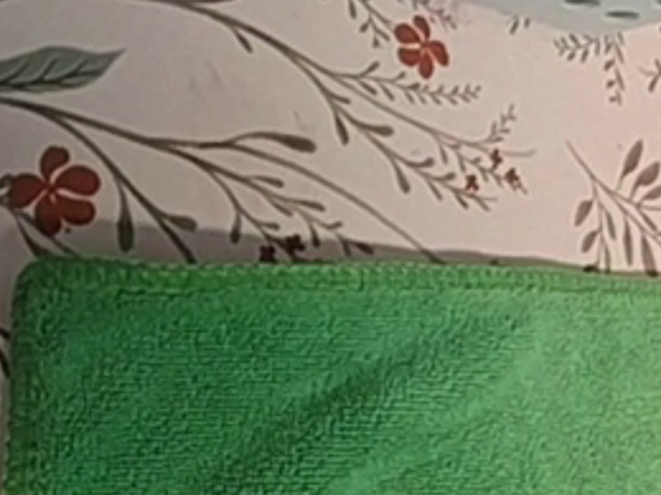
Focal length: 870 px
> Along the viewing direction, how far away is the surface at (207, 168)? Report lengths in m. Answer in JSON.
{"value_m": 0.162}
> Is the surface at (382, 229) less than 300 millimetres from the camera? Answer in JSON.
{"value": true}
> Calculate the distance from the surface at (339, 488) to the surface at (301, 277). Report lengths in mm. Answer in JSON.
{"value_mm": 44}
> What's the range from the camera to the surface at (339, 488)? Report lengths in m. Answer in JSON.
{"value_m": 0.172}
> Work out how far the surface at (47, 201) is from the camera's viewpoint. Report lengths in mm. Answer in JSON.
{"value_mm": 145}
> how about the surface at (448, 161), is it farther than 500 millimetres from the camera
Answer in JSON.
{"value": false}
